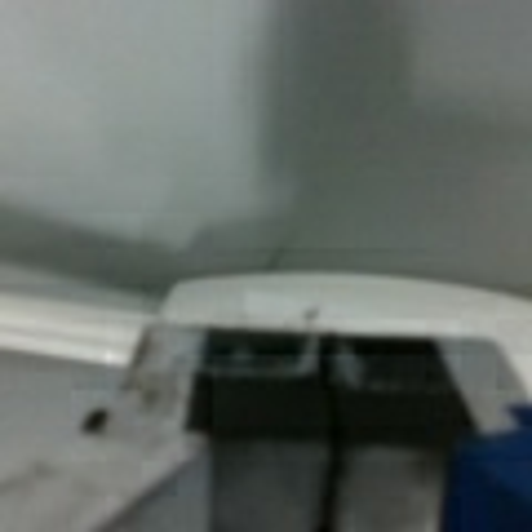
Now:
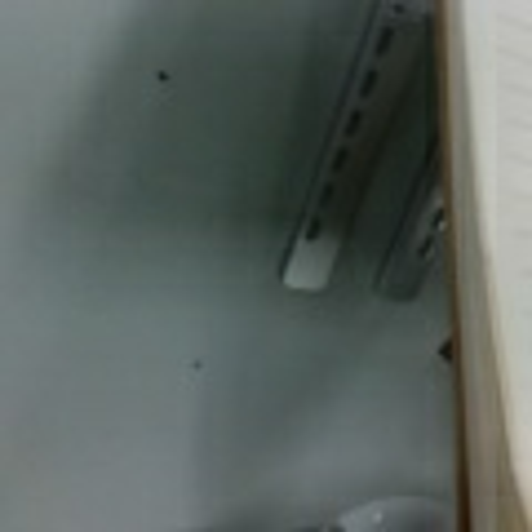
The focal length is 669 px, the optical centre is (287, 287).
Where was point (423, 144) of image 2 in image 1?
out of view
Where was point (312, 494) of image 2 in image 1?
out of view
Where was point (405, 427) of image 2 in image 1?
out of view
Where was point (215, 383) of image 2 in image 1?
out of view
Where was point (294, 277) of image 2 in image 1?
out of view
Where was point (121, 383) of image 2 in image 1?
out of view
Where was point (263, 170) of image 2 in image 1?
out of view
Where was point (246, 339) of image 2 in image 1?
out of view
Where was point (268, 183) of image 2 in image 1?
out of view
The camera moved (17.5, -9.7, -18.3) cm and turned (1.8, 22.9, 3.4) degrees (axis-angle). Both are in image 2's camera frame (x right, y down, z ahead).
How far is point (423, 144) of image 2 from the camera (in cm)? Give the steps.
In image 1: out of view, so can't triangulate
Estimated depth ≈ 28.5 cm
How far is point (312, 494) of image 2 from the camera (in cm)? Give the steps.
In image 1: out of view, so can't triangulate
Estimated depth ≈ 35.7 cm
